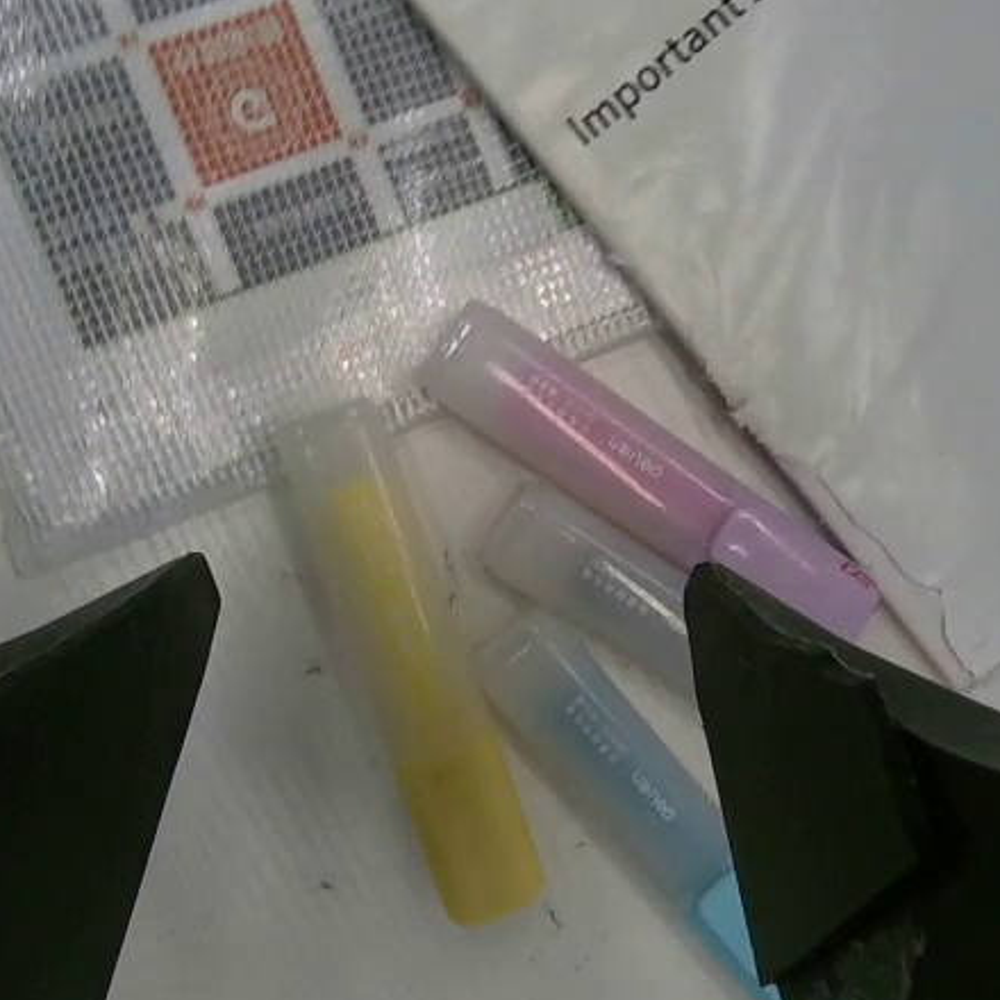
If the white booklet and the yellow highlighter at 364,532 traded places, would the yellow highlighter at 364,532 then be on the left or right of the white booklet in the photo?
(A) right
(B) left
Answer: A
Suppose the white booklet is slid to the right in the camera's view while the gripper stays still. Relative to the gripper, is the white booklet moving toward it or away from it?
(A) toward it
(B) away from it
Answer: B
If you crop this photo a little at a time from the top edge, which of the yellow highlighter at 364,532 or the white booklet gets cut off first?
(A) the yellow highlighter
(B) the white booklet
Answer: B
